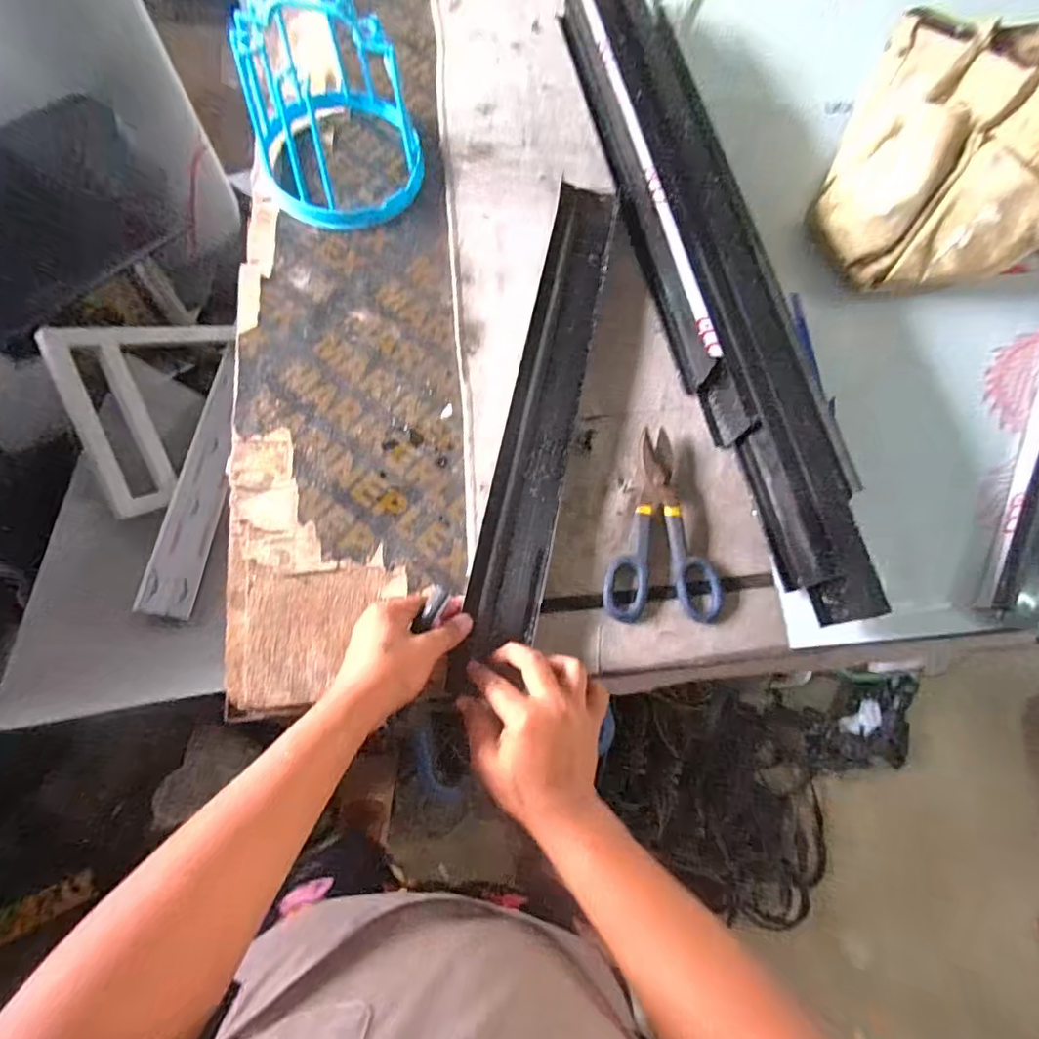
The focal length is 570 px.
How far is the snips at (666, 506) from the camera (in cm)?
56.8
